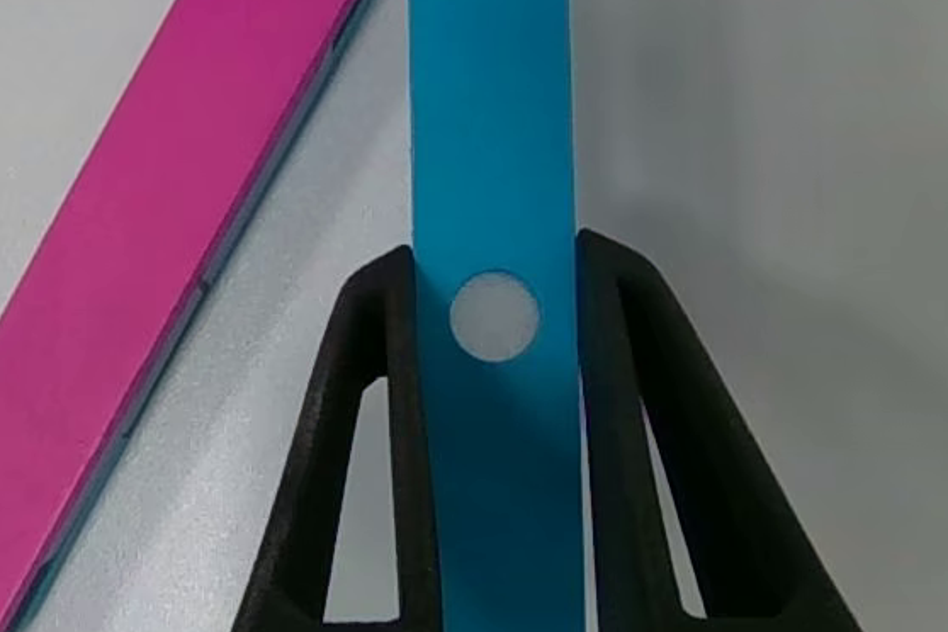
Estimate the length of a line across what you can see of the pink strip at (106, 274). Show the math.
True size ≈ 2.1 cm
Endpoints: (42, 239), (187, 318)
Apparent size = √((187 - 42)² + (318 - 239)²) = 165 px
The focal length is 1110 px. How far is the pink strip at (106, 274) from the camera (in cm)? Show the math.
Depth = focal length · true size / apparent size = 1110 · 2.1 / 165 = 14.1 cm
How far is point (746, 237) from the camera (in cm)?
14.7
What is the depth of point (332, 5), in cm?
13.9
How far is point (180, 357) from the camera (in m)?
0.152
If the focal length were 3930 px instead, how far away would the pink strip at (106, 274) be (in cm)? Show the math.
Depth = focal length · true size / apparent size = 3930 · 2.1 / 165 = 50.0 cm
